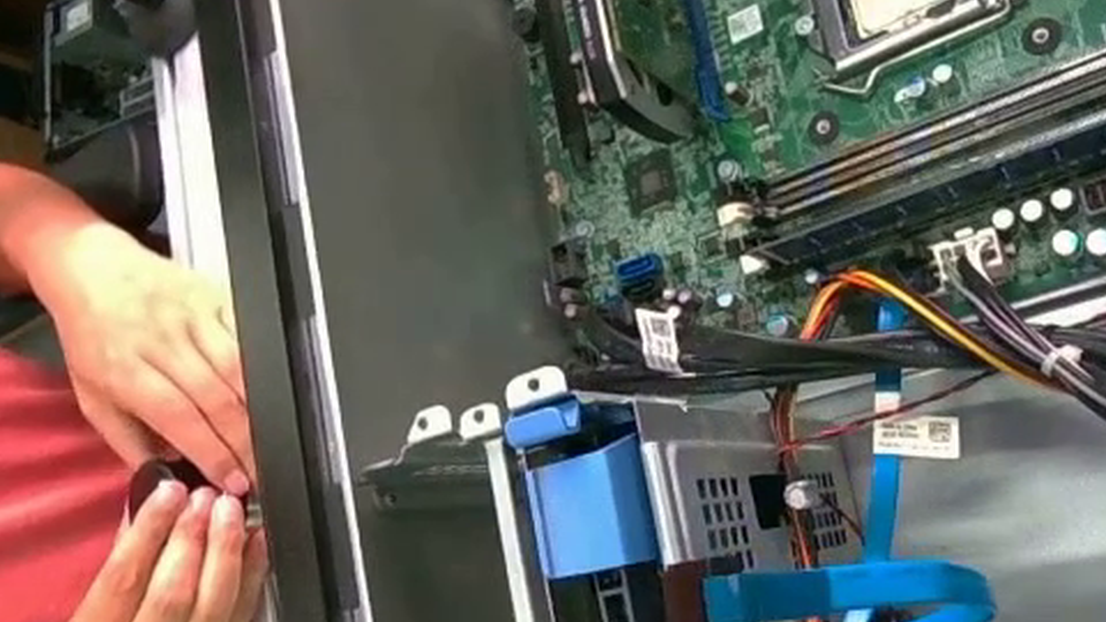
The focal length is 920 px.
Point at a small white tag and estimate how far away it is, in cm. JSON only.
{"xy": [927, 438], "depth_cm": 27.4}
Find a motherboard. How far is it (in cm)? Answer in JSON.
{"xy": [809, 70], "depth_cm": 33.9}
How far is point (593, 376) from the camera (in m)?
0.34
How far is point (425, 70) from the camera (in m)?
0.33
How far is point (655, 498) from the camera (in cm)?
21.4
